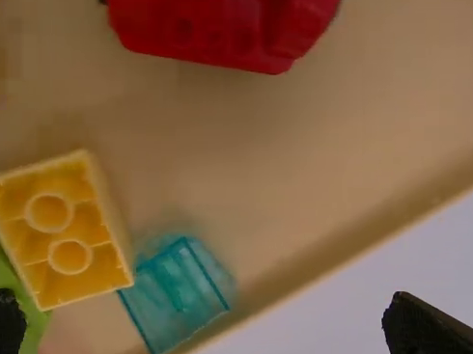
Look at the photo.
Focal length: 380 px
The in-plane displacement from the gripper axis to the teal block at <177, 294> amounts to 0.9 centimetres left and 2.4 centimetres down.
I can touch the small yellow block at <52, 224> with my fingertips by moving 4.4 centimetres left, 1.0 centimetres up and 2.4 centimetres forward.
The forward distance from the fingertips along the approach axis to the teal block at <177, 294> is 3.1 centimetres.
